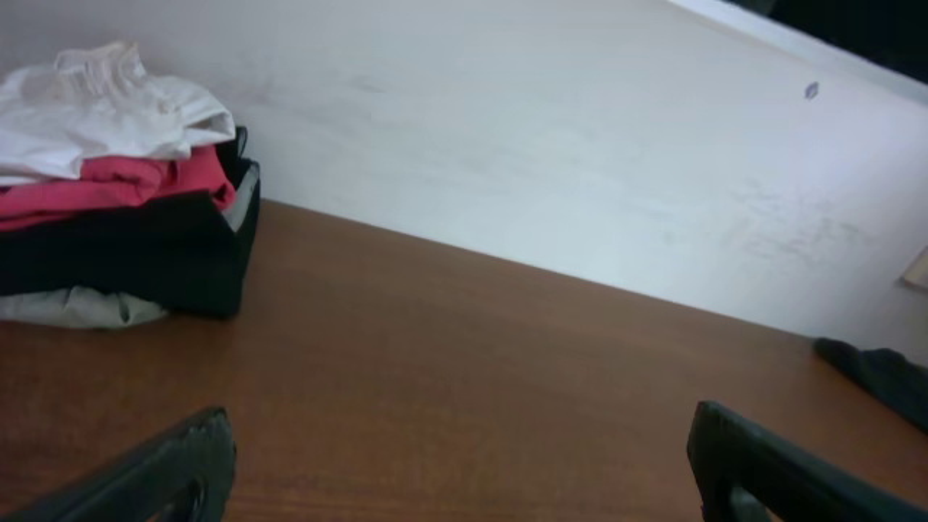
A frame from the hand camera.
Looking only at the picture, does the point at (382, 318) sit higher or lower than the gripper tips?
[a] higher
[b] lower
a

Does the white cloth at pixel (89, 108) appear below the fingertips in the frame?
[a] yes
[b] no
b

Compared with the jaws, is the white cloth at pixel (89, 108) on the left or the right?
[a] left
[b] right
a

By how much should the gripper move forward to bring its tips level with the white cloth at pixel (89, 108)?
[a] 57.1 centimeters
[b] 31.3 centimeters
b

